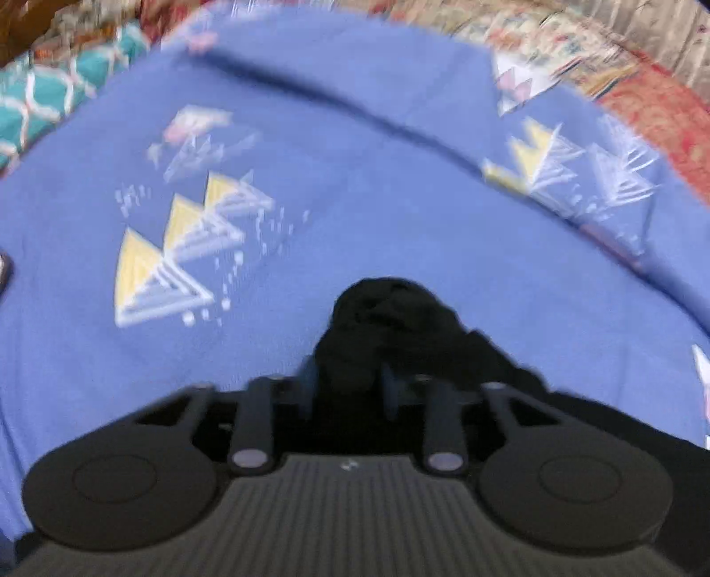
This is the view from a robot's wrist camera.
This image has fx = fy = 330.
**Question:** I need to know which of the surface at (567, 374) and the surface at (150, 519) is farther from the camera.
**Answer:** surface at (567, 374)

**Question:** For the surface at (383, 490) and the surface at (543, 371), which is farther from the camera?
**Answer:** surface at (543, 371)

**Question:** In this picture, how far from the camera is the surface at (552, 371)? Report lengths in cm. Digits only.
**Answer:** 14.6

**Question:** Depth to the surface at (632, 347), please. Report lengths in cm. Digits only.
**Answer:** 15.0

